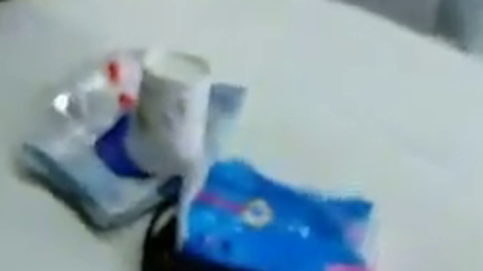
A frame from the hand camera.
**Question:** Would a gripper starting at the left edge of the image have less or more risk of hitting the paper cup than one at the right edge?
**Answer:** more

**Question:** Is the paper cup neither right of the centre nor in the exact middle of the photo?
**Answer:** yes

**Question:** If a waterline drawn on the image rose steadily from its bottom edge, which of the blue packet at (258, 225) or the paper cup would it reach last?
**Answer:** the paper cup

